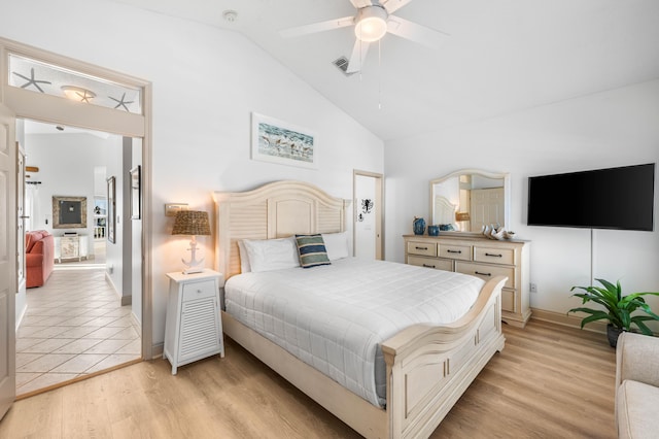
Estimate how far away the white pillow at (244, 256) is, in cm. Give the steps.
Edge pixels: (242, 239), (245, 272)
Physical span ≈ 35.3 cm
Apparent span = √((245 − 242)² + (272 − 239)²) = 33 px
Focal length ≈ 290 px
Depth = focal length × physical span / apparent span = 290 × 35.3 / 33 = 310.2 cm
